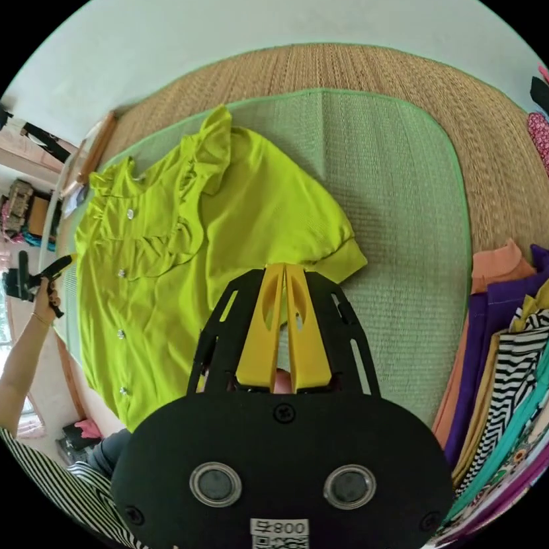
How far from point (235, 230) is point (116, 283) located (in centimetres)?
41.7

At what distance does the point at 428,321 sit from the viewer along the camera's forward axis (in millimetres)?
224

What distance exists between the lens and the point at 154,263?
37.0 centimetres

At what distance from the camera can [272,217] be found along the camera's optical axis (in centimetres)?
29.5

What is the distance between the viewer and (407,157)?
240mm

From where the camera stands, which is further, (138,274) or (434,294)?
(138,274)

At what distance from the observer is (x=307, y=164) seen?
0.286 meters

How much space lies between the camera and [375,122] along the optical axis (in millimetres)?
255

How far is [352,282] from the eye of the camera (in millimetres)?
261

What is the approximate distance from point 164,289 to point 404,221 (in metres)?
0.469

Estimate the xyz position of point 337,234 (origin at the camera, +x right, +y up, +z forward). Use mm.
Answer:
(88, 56, 248)

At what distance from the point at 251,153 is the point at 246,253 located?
19.2 centimetres

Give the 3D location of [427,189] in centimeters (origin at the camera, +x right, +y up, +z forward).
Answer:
(26.0, 14.5, 23.1)

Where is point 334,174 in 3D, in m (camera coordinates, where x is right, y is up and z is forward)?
(0.099, 0.166, 0.274)

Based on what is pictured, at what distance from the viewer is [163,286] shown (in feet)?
1.176

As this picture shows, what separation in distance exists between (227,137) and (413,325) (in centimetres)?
47.0

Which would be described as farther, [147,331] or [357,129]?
[147,331]

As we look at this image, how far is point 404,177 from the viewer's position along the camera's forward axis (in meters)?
0.242

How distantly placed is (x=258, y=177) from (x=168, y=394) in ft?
1.612

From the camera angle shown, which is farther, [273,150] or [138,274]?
[138,274]

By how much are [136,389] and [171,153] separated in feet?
2.065
